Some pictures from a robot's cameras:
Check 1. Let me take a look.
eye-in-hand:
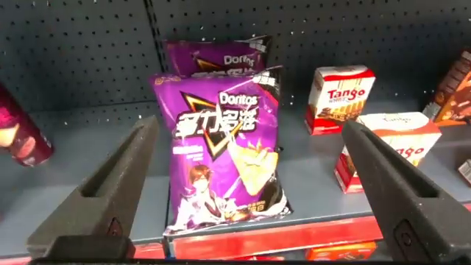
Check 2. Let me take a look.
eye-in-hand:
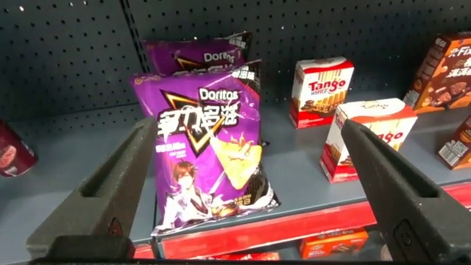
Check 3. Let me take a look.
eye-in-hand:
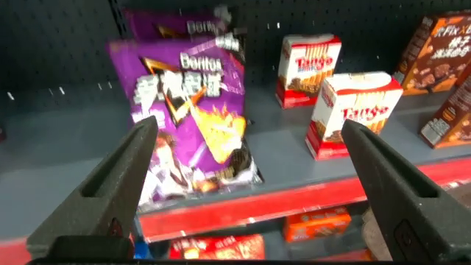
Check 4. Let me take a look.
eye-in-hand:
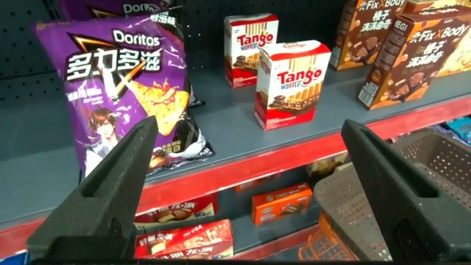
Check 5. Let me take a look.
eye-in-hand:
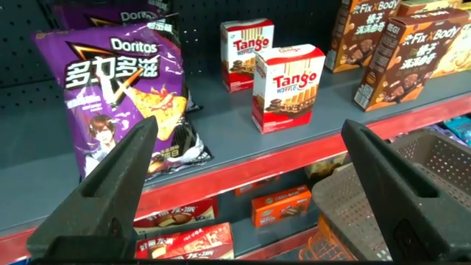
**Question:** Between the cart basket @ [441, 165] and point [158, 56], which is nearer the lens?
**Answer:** point [158, 56]

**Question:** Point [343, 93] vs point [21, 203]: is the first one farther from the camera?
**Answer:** yes

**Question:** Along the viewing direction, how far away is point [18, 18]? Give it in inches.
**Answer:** 16.1

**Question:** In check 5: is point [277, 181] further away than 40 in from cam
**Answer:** no

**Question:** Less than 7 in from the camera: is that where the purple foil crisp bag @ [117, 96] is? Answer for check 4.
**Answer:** no

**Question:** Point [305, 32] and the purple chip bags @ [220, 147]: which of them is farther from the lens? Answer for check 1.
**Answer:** point [305, 32]

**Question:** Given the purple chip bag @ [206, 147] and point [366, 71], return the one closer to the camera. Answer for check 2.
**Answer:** purple chip bag @ [206, 147]

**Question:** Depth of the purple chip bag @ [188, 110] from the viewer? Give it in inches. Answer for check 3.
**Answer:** 12.4

